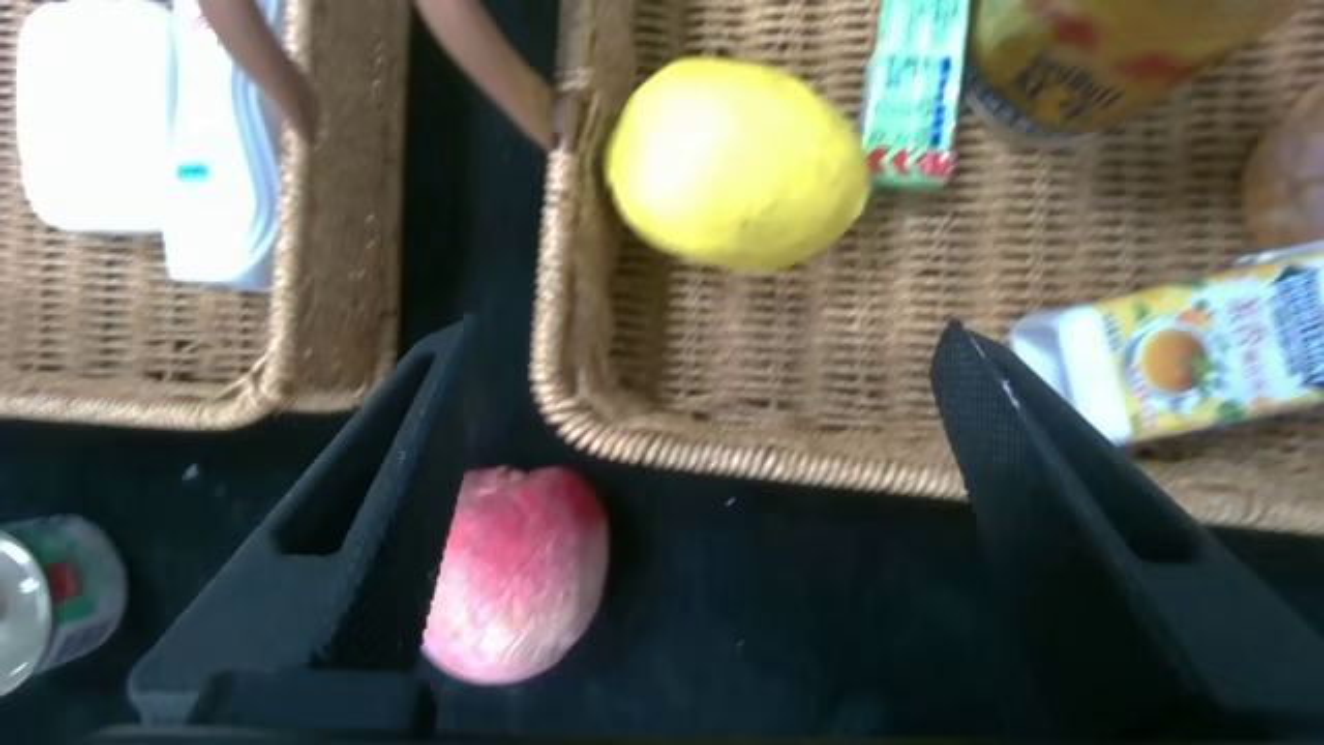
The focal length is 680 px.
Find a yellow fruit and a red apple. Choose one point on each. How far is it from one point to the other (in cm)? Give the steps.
Yellow fruit: at (737, 166), depth ≈ 18.6 cm
Red apple: at (522, 578), depth ≈ 20.2 cm
Difference across the image ≈ 13.4 cm
Depth difference = 20.2 - 18.6 = 1.6 cm
Straight-line distance = √(difference across the image² + depth difference²) = √(13.4² + 1.6²) = 13.5 cm
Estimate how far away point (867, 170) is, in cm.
20.3
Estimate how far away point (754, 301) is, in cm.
24.5
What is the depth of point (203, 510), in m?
0.28
